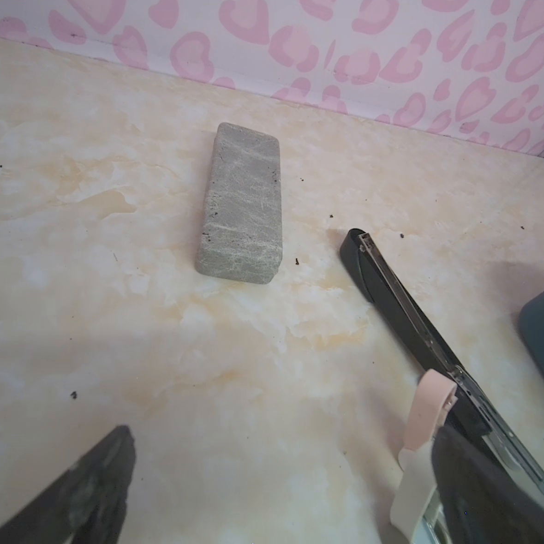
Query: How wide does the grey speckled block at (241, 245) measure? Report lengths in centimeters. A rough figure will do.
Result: 6
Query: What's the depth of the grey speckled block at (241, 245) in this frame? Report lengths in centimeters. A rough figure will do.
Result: 24
